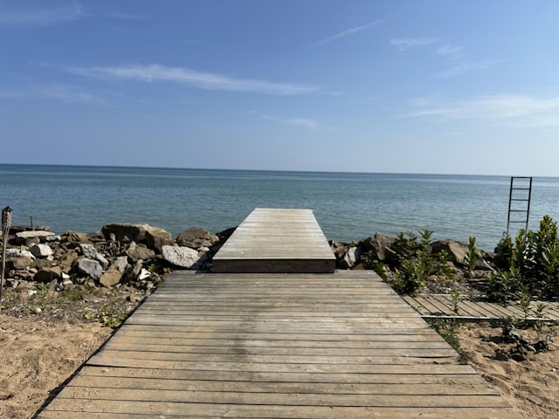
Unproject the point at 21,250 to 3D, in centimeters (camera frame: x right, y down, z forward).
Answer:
(-598, 96, 868)

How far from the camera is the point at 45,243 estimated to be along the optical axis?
10.4m

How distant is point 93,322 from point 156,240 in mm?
4665

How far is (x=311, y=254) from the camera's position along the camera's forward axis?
631 cm

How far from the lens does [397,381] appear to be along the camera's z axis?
285 cm

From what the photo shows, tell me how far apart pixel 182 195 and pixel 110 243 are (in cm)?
2733

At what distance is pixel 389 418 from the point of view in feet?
7.97

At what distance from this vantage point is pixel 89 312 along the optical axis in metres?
5.68

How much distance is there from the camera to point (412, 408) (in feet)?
8.30

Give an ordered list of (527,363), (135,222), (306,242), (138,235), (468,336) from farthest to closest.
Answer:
(135,222)
(138,235)
(306,242)
(468,336)
(527,363)

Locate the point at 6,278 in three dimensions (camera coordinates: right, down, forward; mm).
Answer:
(-5358, 1363, 7359)

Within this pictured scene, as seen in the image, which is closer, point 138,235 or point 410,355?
point 410,355

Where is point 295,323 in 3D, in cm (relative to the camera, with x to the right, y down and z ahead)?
(17, 121, 397)

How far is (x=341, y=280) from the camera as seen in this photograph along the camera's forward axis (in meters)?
5.57

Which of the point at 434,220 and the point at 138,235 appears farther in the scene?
the point at 434,220

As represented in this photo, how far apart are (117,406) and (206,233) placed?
923 cm

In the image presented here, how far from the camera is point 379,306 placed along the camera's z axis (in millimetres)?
4477

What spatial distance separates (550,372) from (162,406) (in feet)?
12.5

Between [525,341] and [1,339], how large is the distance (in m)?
6.23

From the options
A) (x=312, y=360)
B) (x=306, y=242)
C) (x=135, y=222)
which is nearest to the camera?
(x=312, y=360)

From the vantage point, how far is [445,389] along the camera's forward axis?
2750 millimetres

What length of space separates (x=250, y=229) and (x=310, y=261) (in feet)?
10.8

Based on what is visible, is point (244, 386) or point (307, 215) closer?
point (244, 386)
